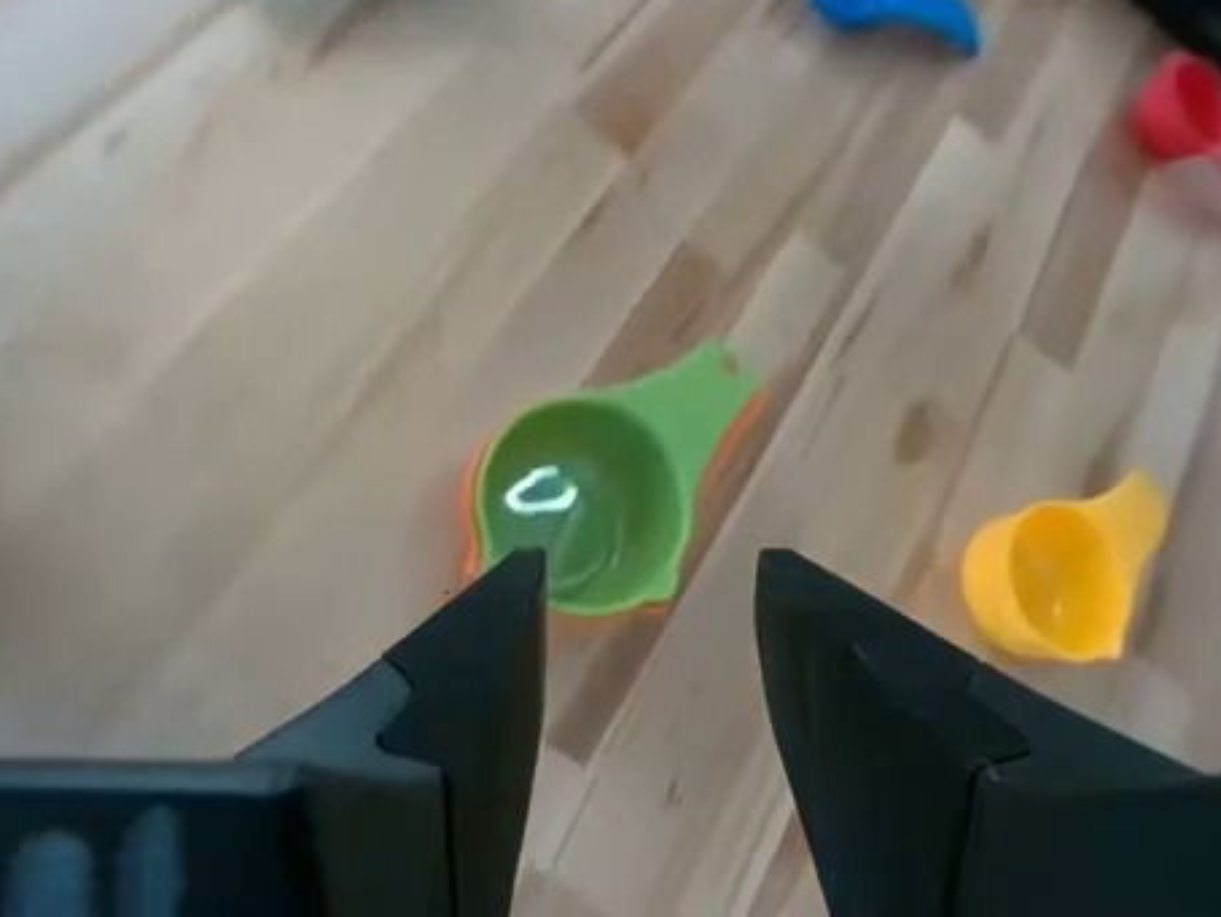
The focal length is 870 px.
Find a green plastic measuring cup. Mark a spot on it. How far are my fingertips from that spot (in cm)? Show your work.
Where the fingertips would meet: pixel (664, 592), depth ≈ 11.0 cm
Green plastic measuring cup: pixel (587, 477), depth ≈ 33.8 cm
Forward = object depth − fingertip depth = 33.8 − 11.0 = 22.8 cm
Right of the fingertips ≈ -0.9 cm
Down from the fingertips ≈ -0.5 cm
Straight-line distance = √(forward² + right² + down²) = √(22.8² + (-0.9)² + (-0.5)²) = 22.8 cm
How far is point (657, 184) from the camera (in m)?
0.431
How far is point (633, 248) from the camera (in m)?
0.416
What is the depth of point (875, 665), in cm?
7.4
